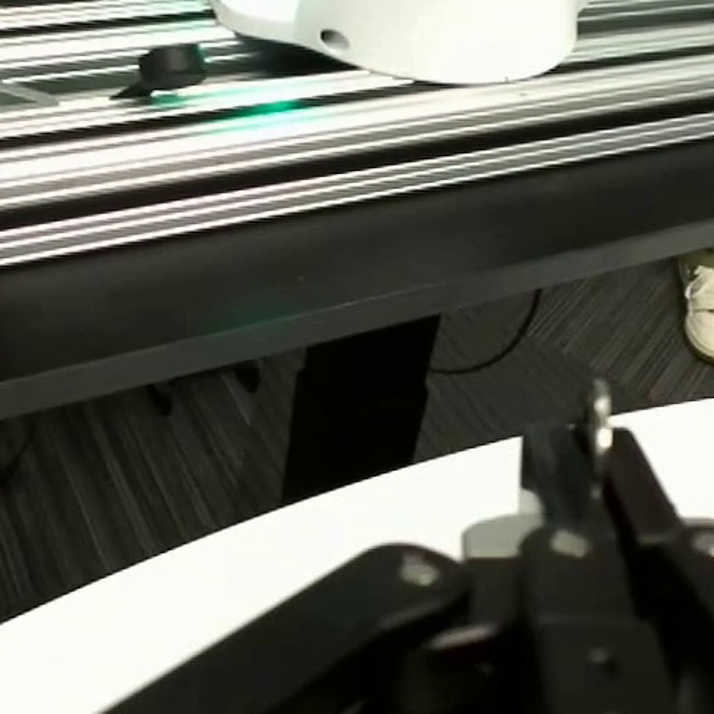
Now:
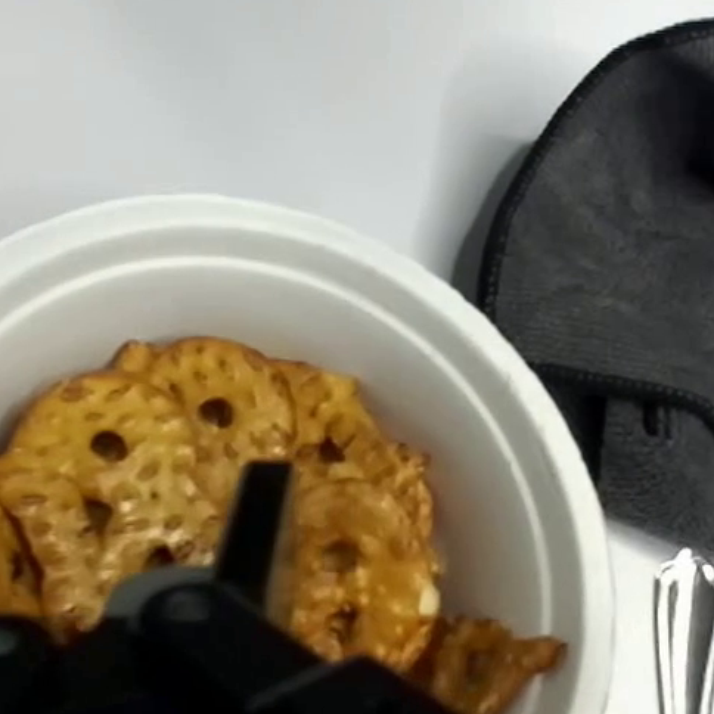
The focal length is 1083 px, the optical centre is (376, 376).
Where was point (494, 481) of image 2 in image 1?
out of view
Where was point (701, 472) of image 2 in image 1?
out of view
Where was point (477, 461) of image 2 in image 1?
out of view
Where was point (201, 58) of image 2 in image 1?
hidden
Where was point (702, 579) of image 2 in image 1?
out of view
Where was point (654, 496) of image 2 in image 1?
out of view
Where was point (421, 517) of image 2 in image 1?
out of view
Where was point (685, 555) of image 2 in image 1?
out of view
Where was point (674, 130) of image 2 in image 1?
out of view
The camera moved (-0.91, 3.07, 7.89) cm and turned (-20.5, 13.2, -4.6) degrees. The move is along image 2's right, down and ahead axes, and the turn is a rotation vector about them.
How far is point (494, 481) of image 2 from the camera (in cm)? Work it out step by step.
In image 1: out of view, so can't triangulate
Depth ≈ 24.5 cm
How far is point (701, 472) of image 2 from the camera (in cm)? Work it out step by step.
In image 1: out of view, so can't triangulate
Depth ≈ 28.9 cm
